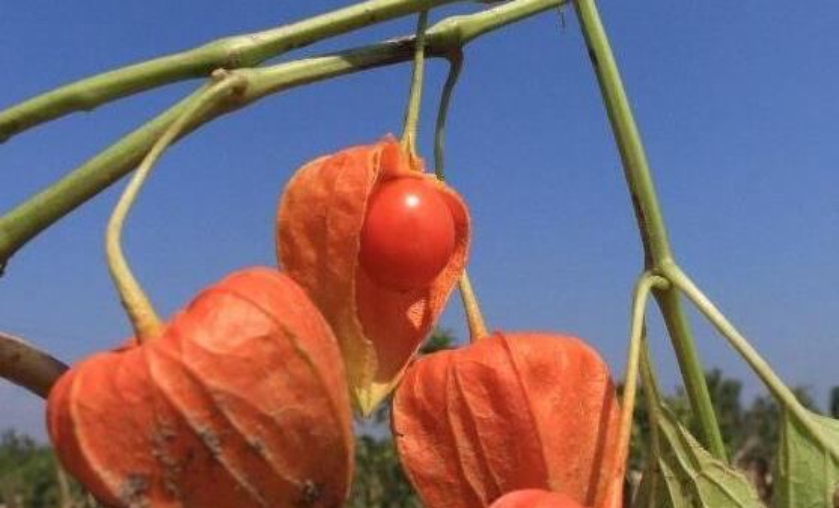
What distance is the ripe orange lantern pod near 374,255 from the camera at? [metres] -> The depth of the ripe orange lantern pod near 374,255 is 0.336 metres.
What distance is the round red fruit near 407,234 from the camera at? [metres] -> The depth of the round red fruit near 407,234 is 0.332 metres.
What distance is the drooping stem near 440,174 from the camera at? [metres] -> The depth of the drooping stem near 440,174 is 0.383 metres.
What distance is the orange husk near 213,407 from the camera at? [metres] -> The depth of the orange husk near 213,407 is 0.281 metres.
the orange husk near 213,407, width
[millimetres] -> The real width of the orange husk near 213,407 is roughly 39 millimetres.
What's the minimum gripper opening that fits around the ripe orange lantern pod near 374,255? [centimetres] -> From the image, the width of the ripe orange lantern pod near 374,255 is estimated at 2.9 centimetres.
